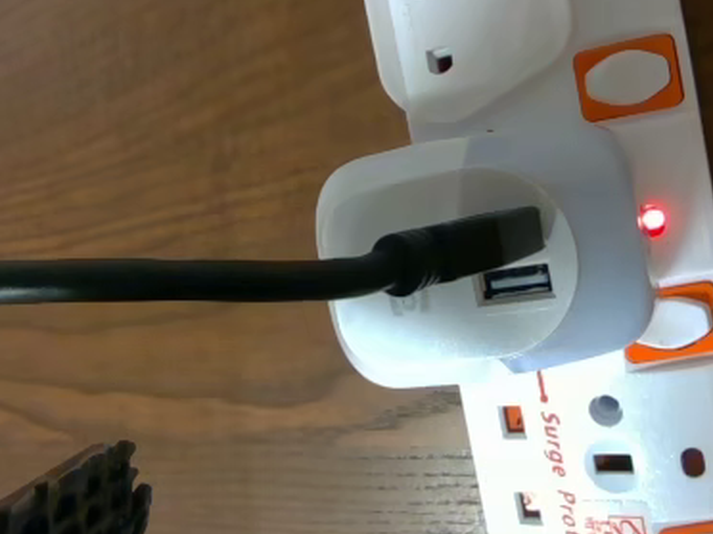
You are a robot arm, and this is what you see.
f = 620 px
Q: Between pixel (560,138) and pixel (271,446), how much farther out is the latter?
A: 118 millimeters.
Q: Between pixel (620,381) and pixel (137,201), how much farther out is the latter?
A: 106 millimeters.
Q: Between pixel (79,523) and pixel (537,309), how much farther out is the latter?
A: 25 millimeters.
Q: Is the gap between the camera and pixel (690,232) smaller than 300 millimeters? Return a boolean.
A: True
